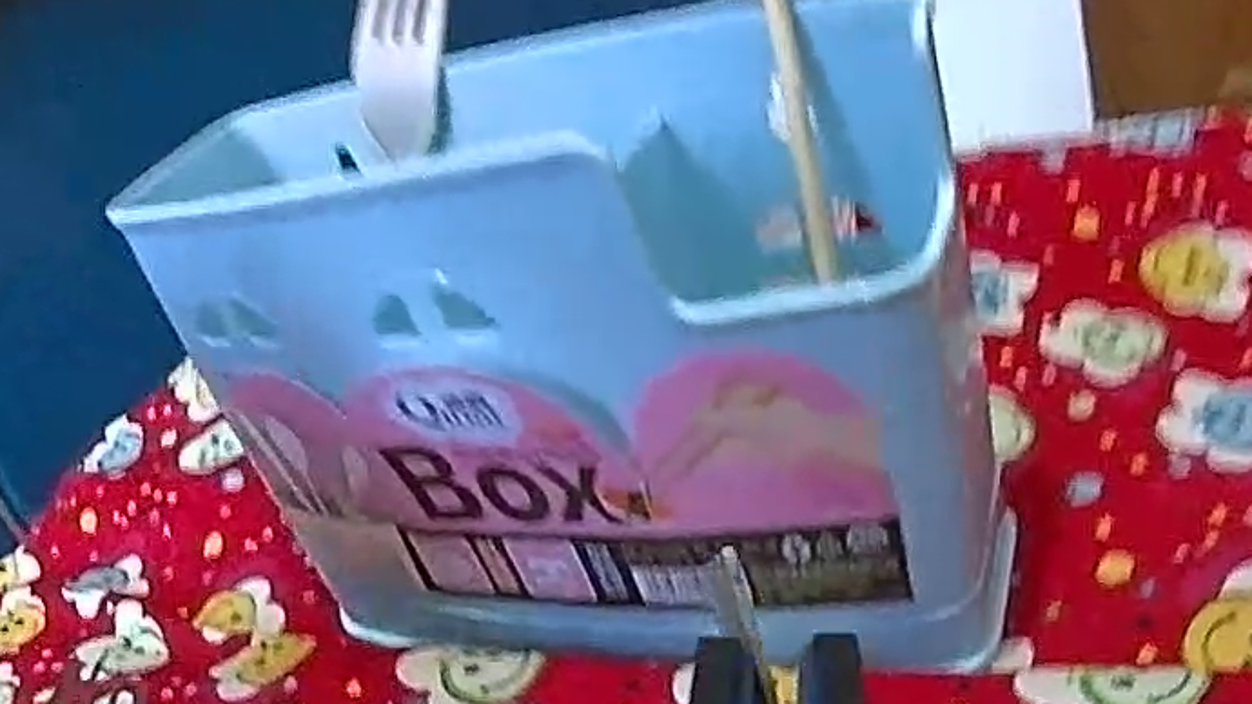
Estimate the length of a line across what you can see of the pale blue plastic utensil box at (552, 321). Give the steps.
Physical span: about 14.4 cm
Endpoints: (508, 46), (605, 649)
Span in the image = sqrt((605 - 508)^2 + (649 - 46)^2) = 611 px
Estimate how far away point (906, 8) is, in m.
0.21
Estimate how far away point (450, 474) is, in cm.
23.7
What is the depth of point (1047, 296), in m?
0.36
